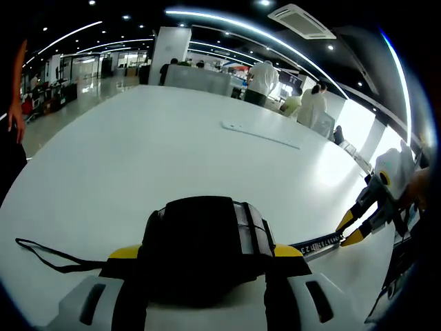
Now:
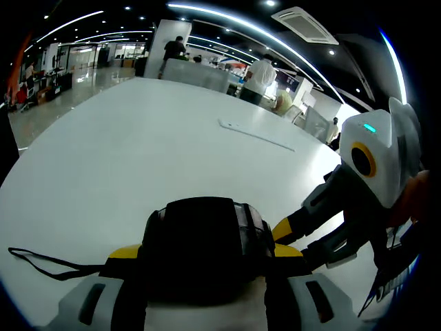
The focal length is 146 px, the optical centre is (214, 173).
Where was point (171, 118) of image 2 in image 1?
[174, 123]
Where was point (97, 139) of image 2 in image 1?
[102, 146]
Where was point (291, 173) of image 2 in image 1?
[297, 172]
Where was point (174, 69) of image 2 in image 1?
[177, 75]
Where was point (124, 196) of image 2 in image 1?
[127, 199]
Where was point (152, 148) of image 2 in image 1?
[155, 153]
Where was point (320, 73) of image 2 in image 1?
[321, 70]
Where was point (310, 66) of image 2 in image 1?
[311, 64]
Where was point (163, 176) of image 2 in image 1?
[166, 179]
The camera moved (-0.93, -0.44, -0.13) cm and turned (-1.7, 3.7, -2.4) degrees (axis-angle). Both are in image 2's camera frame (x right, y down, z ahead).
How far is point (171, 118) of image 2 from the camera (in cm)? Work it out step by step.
In image 1: (174, 123)
Lens distortion: too large to triangulate
Depth by eye ≈ 30.7 cm
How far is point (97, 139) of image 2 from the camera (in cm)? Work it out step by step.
In image 1: (102, 146)
Lens distortion: too large to triangulate
Depth by eye ≈ 19.1 cm
